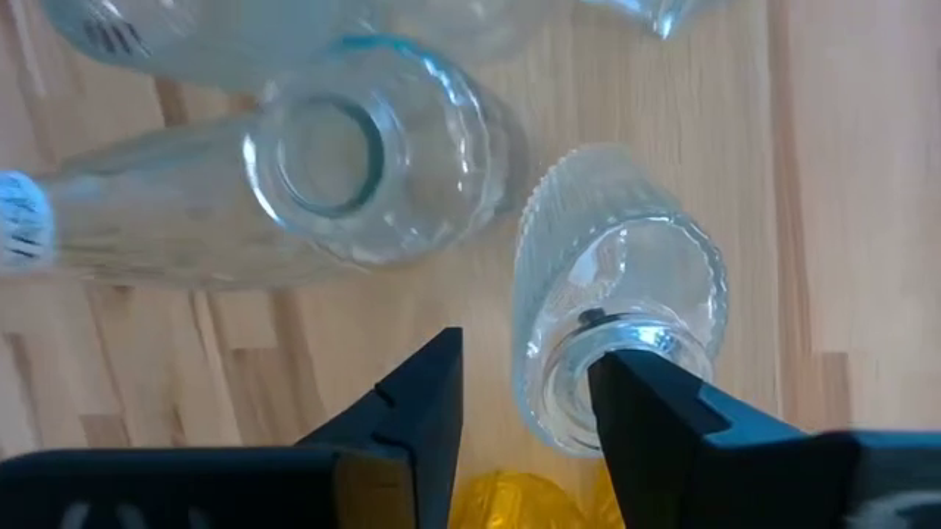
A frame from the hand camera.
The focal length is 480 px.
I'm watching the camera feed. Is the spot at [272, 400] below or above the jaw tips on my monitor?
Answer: below
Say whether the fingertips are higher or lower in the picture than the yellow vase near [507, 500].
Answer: higher
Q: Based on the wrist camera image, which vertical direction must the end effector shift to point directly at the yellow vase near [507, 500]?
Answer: down
